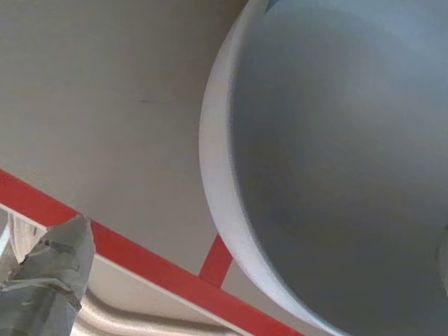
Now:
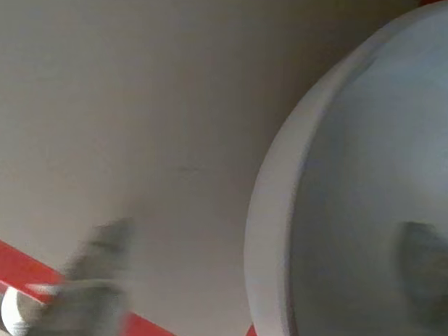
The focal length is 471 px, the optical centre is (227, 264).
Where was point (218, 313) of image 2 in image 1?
[183, 229]
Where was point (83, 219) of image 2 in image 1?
[57, 143]
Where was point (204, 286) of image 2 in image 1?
[168, 205]
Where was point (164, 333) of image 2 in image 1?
[135, 247]
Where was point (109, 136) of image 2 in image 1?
[77, 70]
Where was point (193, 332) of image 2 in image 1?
[161, 246]
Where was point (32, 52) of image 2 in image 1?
out of view
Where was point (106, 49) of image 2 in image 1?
out of view
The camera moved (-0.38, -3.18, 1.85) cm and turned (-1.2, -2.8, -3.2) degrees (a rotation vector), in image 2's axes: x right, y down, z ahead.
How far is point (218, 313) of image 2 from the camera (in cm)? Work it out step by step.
Match in image 1: (183, 229)
Lens distortion: small
Without the rotation = (183, 229) rotated by (1.2, 2.8, 3.2) degrees = (208, 217)
Shift in y = 217 − 313 = -96 px
Pixels from centre = 217 − 264 = -47 px
Depth = (focal length × move down − pixels from centre × move ahead) / shift = (471 × (-3.18) − (-47) × 1.85) / (-96) = (-1497.78 − (-86.95)) / (-96) = -1410.83 / (-96) = 14.7 cm
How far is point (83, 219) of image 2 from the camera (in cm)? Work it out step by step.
Match in image 1: (57, 143)
Lens distortion: small
Without the rotation = (57, 143) rotated by (1.2, 2.8, 3.2) degrees = (89, 126)
Shift in y = 126 − 219 = -93 px
Pixels from centre = 126 − 264 = -138 px
Depth = (focal length × move down − pixels from centre × move ahead) / shift = (471 × (-3.18) − (-138) × 1.85) / (-93) = (-1497.78 − (-255.3)) / (-93) = -1242.48 / (-93) = 13.4 cm
